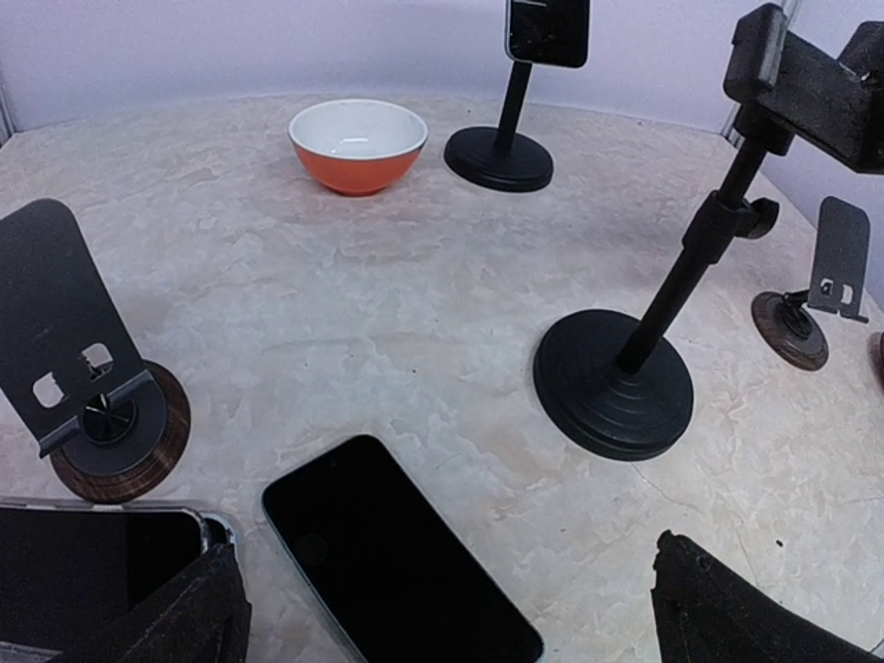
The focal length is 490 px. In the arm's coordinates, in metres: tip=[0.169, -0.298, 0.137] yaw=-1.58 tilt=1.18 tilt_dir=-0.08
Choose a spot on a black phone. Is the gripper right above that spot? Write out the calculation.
Black phone: at (404, 587)
Spot straight below the gripper: (400, 633)
Error right in the image ≈ 0.002 m
Error up in the image ≈ 0.022 m
Image right, in the arm's axes = (cos(yaw), sin(yaw)) = (cos(-1.58), sin(-1.58)) = (-0.009, -1.000)
Image up, in the arm's axes = (-sin(yaw), cos(yaw)) = (1.000, -0.009)
Move = error right × image right + error up × image up = 0.002 × (-0.009, -1.000) + 0.022 × (1.000, -0.009) = (0.022, -0.002) m
Goal = tip + move = (0.169, -0.298) + (0.022, -0.002) = (0.191, -0.300) m
Distance to move = √(0.022² + (-0.002)²) = 0.022 m
Lined up (within 0.02 m)? 0.022 ≥ 0.02, so no
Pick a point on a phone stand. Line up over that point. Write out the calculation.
Phone stand: at (93, 441)
Spot straight below the gripper: (400, 633)
Error right in the image ≈ -0.172 m
Error up in the image ≈ 0.074 m
Image right, in the arm's axes = (cos(yaw), sin(yaw)) = (cos(-1.58), sin(-1.58)) = (-0.009, -1.000)
Image up, in the arm's axes = (-sin(yaw), cos(yaw)) = (1.000, -0.009)
Move = error right × image right + error up × image up = -0.172 × (-0.009, -1.000) + 0.074 × (1.000, -0.009) = (0.076, 0.171) m
Goal = tip + move = (0.169, -0.298) + (0.076, 0.171) = (0.245, -0.127) m
Distance to move = √(0.076² + 0.171²) = 0.187 m
Lined up already (within 0.02 m)? 0.187 ≥ 0.02, so no
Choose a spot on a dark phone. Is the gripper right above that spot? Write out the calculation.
Dark phone: at (78, 569)
Spot straight below the gripper: (400, 633)
Error right in the image ≈ -0.152 m
Error up in the image ≈ 0.003 m
Image right, in the arm's axes = (cos(yaw), sin(yaw)) = (cos(-1.58), sin(-1.58)) = (-0.009, -1.000)
Image up, in the arm's axes = (-sin(yaw), cos(yaw)) = (1.000, -0.009)
Move = error right × image right + error up × image up = -0.152 × (-0.009, -1.000) + 0.003 × (1.000, -0.009) = (0.004, 0.152) m
Goal = tip + move = (0.169, -0.298) + (0.004, 0.152) = (0.173, -0.146) m
Distance to move = √(0.004² + 0.152²) = 0.152 m
Lined up (within 0.02 m)? 0.152 ≥ 0.02, so no
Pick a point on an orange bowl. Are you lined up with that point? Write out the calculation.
Orange bowl: at (354, 166)
Spot straight below the gripper: (400, 633)
Error right in the image ≈ -0.052 m
Error up in the image ≈ 0.306 m
Image right, in the arm's axes = (cos(yaw), sin(yaw)) = (cos(-1.58), sin(-1.58)) = (-0.009, -1.000)
Image up, in the arm's axes = (-sin(yaw), cos(yaw)) = (1.000, -0.009)
Move = error right × image right + error up × image up = -0.052 × (-0.009, -1.000) + 0.306 × (1.000, -0.009) = (0.306, 0.049) m
Goal = tip + move = (0.169, -0.298) + (0.306, 0.049) = (0.475, -0.249) m
Distance to move = √(0.306² + 0.049²) = 0.310 m
Lined up (within 0.02 m)? 0.310 ≥ 0.02, so no
